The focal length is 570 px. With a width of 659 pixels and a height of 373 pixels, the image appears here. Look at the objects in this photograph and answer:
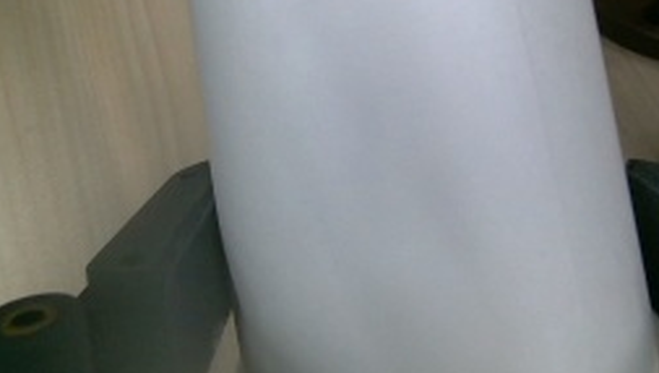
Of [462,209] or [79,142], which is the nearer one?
[462,209]

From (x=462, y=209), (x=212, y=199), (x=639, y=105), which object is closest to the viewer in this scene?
(x=462, y=209)

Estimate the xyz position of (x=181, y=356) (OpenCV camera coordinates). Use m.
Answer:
(-0.016, 0.018, 0.064)

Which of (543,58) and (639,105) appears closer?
(543,58)

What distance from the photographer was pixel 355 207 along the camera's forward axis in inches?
2.12

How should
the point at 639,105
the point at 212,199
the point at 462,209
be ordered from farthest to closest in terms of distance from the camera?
the point at 639,105 → the point at 212,199 → the point at 462,209

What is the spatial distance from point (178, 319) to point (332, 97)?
1.16 inches

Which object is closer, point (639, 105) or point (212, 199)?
point (212, 199)

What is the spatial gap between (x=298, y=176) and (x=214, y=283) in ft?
0.081

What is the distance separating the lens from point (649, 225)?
0.237ft

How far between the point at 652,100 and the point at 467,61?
0.506 feet

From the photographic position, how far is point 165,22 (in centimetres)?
19.3

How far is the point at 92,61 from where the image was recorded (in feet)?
0.623

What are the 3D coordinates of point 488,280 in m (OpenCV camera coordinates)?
(0.015, 0.009, 0.052)

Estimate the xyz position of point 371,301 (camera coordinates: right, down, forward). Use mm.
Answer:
(4, 11, 54)

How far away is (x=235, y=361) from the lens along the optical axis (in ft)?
0.513

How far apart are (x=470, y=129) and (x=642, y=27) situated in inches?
6.09

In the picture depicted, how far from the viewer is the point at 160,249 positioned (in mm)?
63

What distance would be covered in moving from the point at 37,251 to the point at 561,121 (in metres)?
0.160

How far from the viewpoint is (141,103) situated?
0.184 metres

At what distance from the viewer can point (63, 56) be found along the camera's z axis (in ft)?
0.626

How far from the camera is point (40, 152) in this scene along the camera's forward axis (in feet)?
0.593

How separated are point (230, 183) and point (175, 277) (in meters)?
0.011
